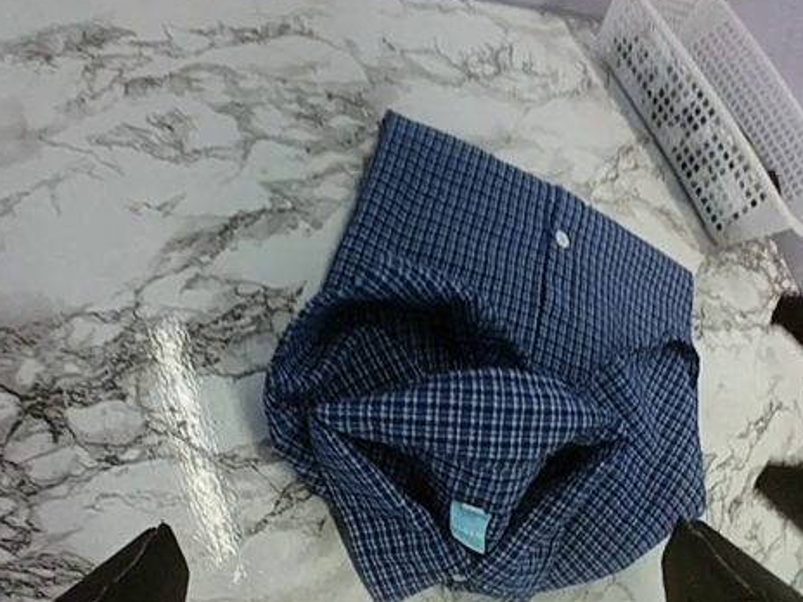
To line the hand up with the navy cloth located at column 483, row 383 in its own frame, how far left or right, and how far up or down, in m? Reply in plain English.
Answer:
To line the gripper up with the navy cloth located at column 483, row 383 in its own frame, it should move 0.026 m to the right and 0.063 m down.
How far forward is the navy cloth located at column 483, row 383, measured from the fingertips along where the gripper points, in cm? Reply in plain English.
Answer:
For the fingertips to be even with the navy cloth located at column 483, row 383, the arm must advance 14.1 cm.
